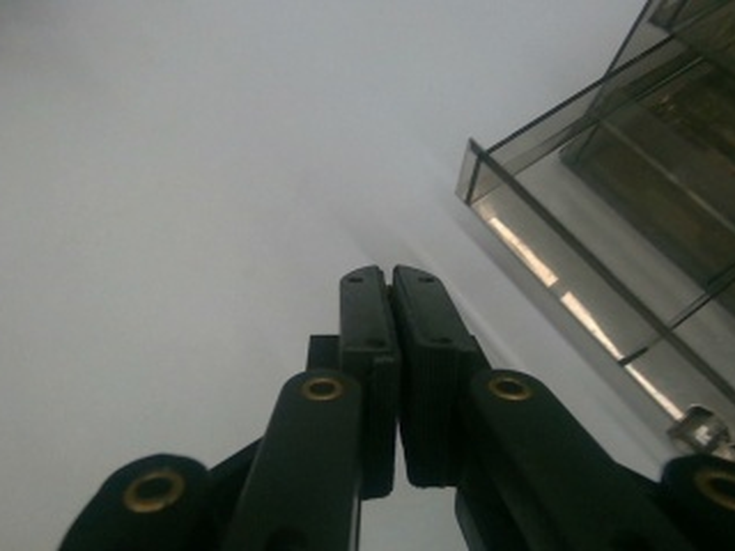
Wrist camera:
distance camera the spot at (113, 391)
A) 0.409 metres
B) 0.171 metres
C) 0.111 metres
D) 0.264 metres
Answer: B
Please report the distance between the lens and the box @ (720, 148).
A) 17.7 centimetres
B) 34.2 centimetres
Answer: A
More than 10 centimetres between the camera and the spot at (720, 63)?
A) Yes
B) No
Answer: A
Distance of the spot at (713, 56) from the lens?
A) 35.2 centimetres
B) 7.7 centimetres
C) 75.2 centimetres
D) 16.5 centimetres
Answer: D
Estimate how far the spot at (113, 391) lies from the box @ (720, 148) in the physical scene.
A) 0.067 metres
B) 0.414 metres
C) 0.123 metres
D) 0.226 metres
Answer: D
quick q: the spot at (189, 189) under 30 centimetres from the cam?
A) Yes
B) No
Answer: A
